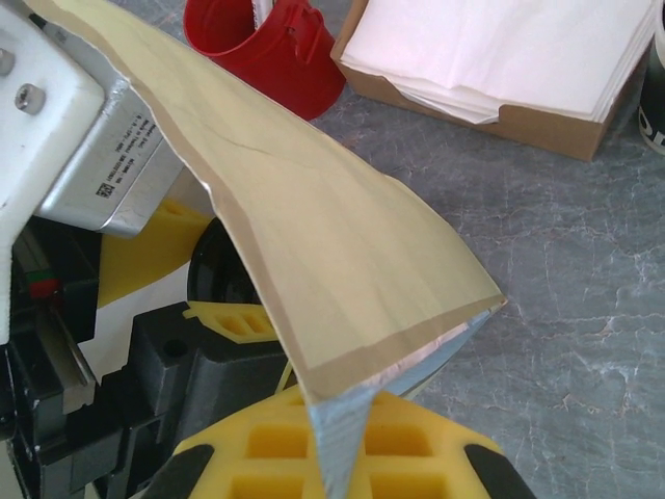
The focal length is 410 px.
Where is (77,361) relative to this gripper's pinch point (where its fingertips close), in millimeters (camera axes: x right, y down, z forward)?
(-65, -7, 6)

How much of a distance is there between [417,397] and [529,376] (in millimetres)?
81

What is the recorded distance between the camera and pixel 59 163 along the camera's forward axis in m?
0.083

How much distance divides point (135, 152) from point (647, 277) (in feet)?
0.976

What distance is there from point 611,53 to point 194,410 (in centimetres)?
29.4

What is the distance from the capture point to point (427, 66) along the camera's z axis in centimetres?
30.4

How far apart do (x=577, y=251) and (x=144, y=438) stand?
0.279 metres

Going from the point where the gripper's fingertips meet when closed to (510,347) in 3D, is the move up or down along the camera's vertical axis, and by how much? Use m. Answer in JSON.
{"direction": "down", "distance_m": 0.036}

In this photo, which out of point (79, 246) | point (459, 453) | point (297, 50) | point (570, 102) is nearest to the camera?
point (459, 453)

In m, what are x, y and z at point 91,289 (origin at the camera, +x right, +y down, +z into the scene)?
(-0.070, 0.012, 0.115)

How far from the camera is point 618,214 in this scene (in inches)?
10.65

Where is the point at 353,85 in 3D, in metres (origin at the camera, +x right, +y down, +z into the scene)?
(0.015, -0.142, 0.359)

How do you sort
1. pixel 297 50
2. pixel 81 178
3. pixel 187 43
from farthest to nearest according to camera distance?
pixel 187 43 → pixel 297 50 → pixel 81 178

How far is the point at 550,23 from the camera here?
0.270m

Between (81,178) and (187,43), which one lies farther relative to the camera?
(187,43)

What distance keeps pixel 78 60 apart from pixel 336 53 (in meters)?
0.282

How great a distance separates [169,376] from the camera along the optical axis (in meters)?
0.103

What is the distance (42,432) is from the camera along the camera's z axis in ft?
0.308

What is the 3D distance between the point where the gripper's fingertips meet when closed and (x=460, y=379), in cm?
22.8

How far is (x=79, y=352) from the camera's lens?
102 millimetres

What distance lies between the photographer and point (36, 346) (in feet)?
0.325

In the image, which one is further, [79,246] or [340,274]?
[79,246]

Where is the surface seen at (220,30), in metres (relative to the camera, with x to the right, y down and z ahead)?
(-0.101, -0.187, 0.350)

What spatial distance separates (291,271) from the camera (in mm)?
62

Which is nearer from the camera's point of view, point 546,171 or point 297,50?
point 546,171

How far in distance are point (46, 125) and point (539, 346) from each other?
29.3 cm

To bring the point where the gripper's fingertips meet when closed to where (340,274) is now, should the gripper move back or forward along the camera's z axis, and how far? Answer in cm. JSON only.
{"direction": "back", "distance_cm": 2.4}
